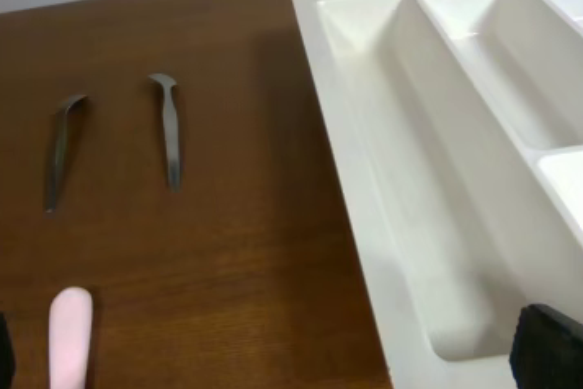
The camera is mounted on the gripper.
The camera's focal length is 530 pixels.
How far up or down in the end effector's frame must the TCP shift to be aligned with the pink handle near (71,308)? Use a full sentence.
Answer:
The gripper's vertical error to the pink handle near (71,308), expressed in its own frame, is 12.2 cm down.
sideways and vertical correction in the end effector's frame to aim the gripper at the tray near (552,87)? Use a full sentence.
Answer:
Aligning the claw with the tray near (552,87) in the end effector's frame takes 19.4 cm right and 4.8 cm down.
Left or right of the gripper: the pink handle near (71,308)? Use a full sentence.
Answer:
Measured against the claw, the pink handle near (71,308) lies left.
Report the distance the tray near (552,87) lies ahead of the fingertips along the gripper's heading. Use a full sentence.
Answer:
In the pointing direction, the distance still to close between the jaws and the tray near (552,87) is 26.8 cm.
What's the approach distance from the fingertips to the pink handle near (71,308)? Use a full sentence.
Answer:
Projected onto the approach axis, the distance from the fingertips to the pink handle near (71,308) comes to 13.8 cm.
